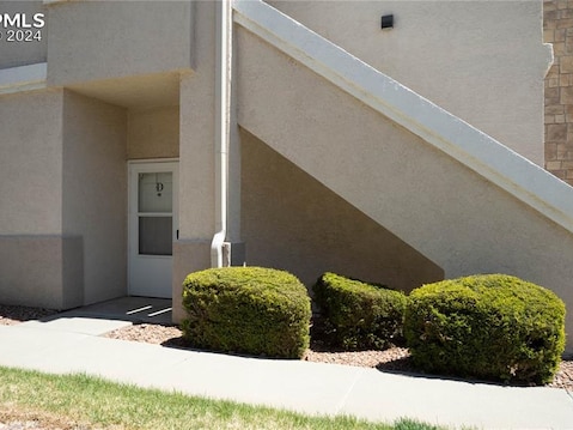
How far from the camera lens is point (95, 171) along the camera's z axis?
8402 mm

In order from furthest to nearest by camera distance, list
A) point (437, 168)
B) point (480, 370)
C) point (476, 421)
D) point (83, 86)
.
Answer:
point (83, 86) → point (437, 168) → point (480, 370) → point (476, 421)

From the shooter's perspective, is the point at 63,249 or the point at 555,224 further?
the point at 63,249

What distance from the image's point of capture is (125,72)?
23.4 feet

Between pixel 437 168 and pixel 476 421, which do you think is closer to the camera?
pixel 476 421

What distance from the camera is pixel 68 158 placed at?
7.83m

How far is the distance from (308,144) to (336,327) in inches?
98.5

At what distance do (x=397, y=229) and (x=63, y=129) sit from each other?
569 centimetres

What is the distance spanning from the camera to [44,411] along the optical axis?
387 cm

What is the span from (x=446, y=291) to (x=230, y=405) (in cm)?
252

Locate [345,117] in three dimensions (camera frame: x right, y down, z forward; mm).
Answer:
(790, -1308, 6282)

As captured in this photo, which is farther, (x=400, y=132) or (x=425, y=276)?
(x=425, y=276)

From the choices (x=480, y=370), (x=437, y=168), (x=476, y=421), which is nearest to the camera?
(x=476, y=421)

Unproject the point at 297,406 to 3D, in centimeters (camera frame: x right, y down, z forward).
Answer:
(9, 168, 408)

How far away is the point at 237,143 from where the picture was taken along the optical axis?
7.02 m

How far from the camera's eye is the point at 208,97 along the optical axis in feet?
22.3

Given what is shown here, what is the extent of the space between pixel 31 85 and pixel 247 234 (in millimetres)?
4498

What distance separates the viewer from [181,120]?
6.93 metres

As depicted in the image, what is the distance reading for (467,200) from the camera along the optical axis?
578 centimetres

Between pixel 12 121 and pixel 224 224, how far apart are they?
458cm

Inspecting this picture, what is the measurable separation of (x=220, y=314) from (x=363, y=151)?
2802 mm

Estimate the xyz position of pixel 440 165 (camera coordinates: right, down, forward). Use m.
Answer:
(1.93, -0.62, 5.86)

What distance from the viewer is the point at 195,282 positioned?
19.1 feet
